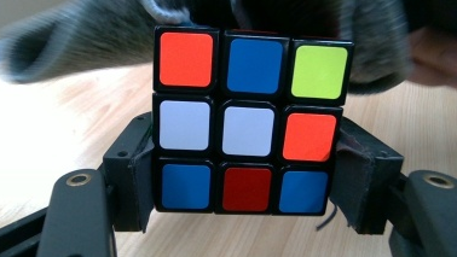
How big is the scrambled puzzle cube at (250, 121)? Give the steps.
Physical span ≈ 5.9 cm
Endpoints: (153, 118), (338, 125)
Apparent span = √((338 - 153)² + (125 - 118)²) = 185 px
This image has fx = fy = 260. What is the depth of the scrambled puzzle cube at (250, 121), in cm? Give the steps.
Distance = focal length × physical span / apparent span = 260 × 5.9 / 185 = 8.3 cm
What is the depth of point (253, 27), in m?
0.116
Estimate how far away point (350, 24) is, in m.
0.103
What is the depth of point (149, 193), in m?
0.084
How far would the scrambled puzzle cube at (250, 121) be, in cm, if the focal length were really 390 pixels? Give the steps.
Distance = focal length × physical span / apparent span = 390 × 5.9 / 185 = 12.4 cm
